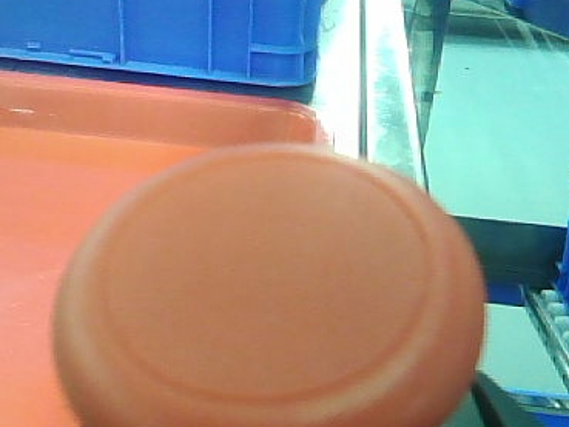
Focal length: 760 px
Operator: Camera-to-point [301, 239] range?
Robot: About 3.1 in
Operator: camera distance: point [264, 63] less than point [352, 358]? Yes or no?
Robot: No
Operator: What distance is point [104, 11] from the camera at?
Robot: About 21.5 in
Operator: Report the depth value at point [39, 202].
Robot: About 16.4 in
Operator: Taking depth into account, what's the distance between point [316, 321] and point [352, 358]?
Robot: About 0.2 in
